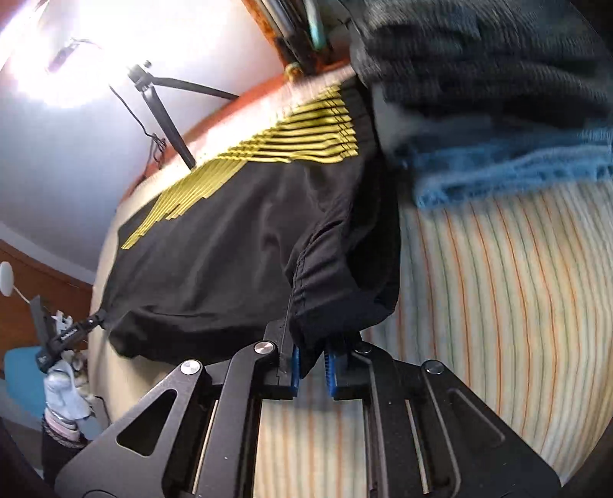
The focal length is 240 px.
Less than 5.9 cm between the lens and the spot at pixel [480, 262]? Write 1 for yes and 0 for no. 0
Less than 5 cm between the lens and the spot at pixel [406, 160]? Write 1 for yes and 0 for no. 0
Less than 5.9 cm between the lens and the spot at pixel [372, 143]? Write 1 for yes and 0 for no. 0
